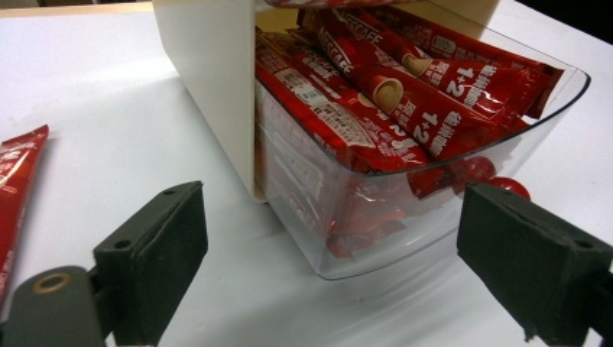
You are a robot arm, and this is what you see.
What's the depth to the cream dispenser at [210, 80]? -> Around 0.141 metres
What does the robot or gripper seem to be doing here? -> It seems to be reaching toward the clear bin of red sachets, perhaps to handle the bin or take a sachet.
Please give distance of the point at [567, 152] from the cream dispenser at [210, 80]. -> Around 0.250 metres
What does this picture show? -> Two dark gripper fingers are in front of a cream-coloured holder with a clear plastic bin full of red coffee sachets, on a white table with another red packet at the left.
